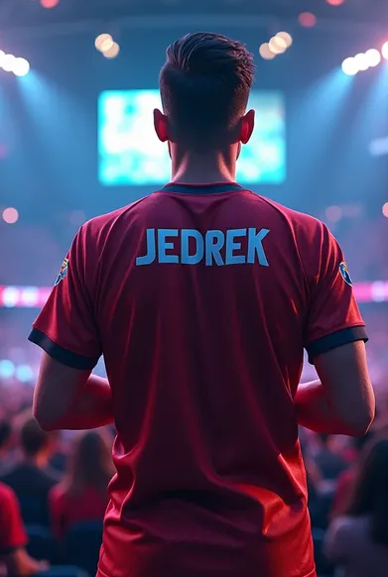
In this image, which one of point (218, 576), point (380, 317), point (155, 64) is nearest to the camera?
point (218, 576)

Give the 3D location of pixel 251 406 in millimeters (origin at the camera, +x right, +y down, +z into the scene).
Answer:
(116, 239, 1810)

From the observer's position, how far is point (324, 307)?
1866 millimetres

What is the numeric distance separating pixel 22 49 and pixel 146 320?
23821mm

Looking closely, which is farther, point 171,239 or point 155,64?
point 155,64

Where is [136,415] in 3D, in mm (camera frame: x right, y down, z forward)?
(-120, 266, 1873)

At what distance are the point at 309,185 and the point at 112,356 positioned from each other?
2614 cm

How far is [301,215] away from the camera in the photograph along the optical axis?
1945 mm

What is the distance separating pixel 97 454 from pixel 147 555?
383 centimetres

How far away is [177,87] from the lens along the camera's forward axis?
1.98m

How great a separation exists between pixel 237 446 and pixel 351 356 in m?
0.30

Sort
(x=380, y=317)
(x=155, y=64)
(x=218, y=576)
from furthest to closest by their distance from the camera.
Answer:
(x=380, y=317) > (x=155, y=64) > (x=218, y=576)

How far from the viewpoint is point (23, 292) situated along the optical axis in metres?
30.0

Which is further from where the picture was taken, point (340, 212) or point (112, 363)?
point (340, 212)

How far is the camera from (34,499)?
6260mm

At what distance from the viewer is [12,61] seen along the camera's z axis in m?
24.4

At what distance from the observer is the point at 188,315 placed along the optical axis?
185 centimetres

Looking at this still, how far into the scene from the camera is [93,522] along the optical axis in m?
4.99

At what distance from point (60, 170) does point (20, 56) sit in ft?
13.9

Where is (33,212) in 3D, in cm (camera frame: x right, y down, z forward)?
(-538, -254, 3000)

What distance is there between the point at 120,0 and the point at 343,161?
9573mm

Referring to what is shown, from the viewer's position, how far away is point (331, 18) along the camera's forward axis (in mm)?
21530

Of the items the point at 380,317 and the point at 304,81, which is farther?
the point at 380,317
